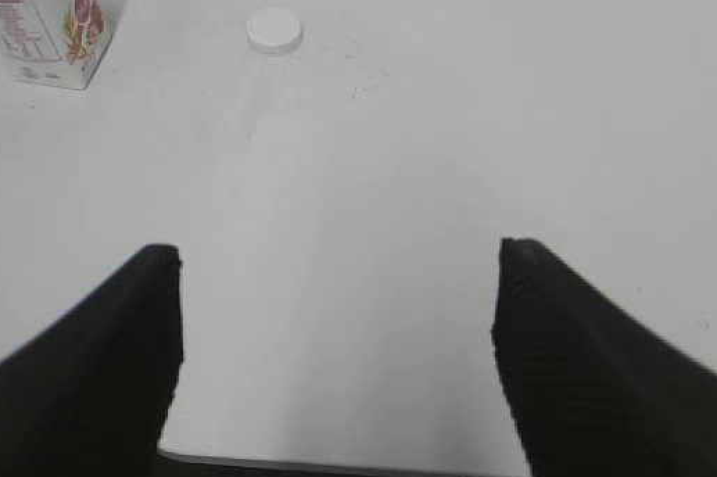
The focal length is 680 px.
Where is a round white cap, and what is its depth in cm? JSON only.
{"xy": [272, 29], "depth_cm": 48.6}
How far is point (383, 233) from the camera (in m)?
0.403
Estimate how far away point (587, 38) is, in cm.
50.4
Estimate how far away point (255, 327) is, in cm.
36.7
